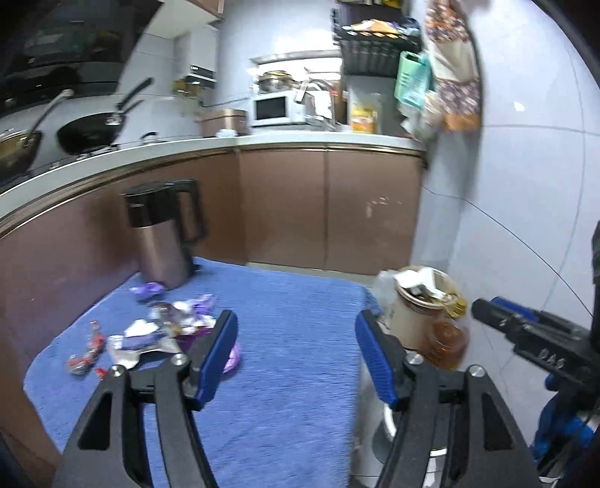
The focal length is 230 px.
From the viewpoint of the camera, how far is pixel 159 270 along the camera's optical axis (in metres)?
0.459

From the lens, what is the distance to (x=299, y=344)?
34.8cm

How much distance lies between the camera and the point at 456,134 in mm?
627

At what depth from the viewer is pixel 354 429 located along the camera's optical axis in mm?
224

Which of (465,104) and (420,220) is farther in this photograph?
(420,220)

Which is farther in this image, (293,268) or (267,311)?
(293,268)

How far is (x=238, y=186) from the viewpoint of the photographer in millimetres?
1131

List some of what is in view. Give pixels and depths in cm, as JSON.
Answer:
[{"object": "oil bottle", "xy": [448, 342], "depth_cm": 59.6}, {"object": "brown kettle", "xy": [161, 240], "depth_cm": 44.4}, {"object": "full beige bin", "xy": [416, 312], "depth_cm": 72.9}, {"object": "blue towel-covered table", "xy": [300, 300], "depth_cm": 45.1}]

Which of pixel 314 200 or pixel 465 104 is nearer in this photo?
pixel 465 104

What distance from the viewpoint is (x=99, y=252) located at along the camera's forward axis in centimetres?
42.5

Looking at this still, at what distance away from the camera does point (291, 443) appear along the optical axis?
198 millimetres

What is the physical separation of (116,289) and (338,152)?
993 millimetres

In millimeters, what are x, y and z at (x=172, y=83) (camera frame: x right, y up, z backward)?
(-817, 1115, -1048)

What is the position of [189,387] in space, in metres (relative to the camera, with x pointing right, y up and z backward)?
(-0.037, -0.047, -0.065)

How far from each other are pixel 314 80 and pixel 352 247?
3.300ft

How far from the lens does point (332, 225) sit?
1122 mm

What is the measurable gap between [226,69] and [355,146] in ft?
4.232

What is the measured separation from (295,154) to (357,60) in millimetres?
715
